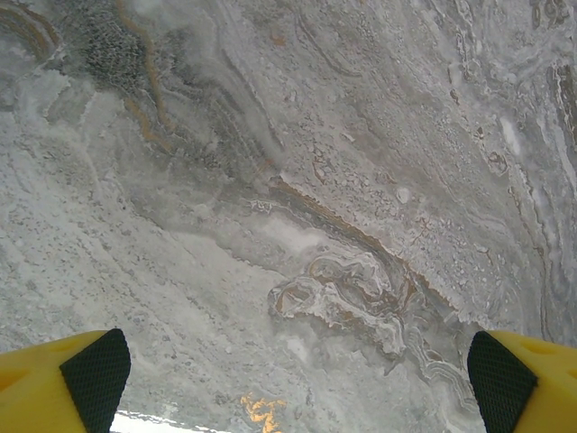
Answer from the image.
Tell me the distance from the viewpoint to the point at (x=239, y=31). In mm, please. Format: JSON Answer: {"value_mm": 184}
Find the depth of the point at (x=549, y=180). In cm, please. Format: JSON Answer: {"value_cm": 29.0}
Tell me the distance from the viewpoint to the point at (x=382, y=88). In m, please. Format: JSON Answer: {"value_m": 0.221}
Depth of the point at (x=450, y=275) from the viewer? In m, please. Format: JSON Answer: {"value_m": 0.248}
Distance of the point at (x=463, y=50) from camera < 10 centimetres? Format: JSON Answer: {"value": false}
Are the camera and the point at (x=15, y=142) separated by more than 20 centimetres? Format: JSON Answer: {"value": false}
